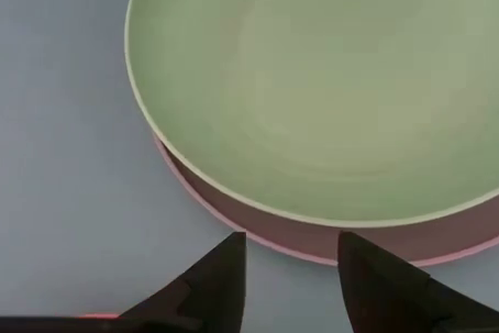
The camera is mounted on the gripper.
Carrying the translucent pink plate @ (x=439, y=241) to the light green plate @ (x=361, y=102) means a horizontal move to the left in the frame.
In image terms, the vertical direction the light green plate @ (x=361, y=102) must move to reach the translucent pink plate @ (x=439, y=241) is down.
